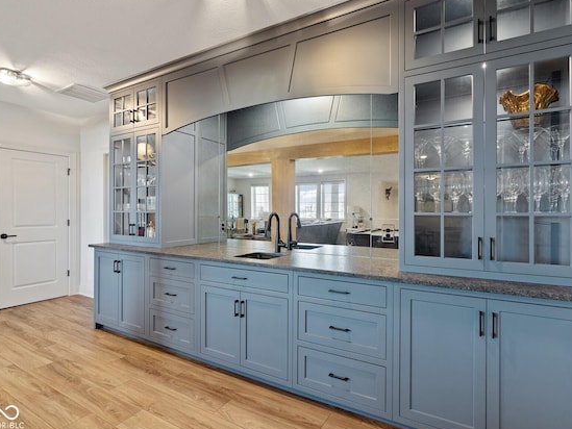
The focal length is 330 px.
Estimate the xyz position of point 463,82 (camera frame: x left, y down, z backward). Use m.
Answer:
(-1.04, -0.77, -1.89)

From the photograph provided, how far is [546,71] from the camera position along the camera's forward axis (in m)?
1.68

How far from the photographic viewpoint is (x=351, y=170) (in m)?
2.82

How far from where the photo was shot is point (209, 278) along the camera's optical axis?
2.70 meters

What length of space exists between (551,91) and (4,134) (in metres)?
5.79

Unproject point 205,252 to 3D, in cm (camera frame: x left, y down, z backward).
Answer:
(71, 34, -299)

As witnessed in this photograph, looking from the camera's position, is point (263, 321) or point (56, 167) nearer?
point (263, 321)

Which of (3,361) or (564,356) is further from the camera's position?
(3,361)

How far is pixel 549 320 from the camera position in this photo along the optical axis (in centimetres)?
151

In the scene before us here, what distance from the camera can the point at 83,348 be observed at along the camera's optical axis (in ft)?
10.5

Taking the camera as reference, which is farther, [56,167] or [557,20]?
[56,167]

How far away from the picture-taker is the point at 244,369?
2.49 m

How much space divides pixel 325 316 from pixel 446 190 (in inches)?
42.8

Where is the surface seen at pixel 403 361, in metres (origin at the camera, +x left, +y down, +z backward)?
(-0.68, 0.85, -1.85)

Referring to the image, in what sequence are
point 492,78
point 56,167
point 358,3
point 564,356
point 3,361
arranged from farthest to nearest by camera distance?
1. point 56,167
2. point 3,361
3. point 358,3
4. point 492,78
5. point 564,356

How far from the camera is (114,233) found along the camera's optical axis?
3.83 meters

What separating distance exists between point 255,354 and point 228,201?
1.78 meters

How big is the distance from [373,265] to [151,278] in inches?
81.8

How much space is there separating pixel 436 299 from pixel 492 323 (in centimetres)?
28

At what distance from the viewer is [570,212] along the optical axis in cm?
160

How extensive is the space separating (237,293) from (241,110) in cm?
200

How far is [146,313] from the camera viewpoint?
3.18 meters

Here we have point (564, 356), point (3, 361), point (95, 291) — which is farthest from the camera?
point (95, 291)
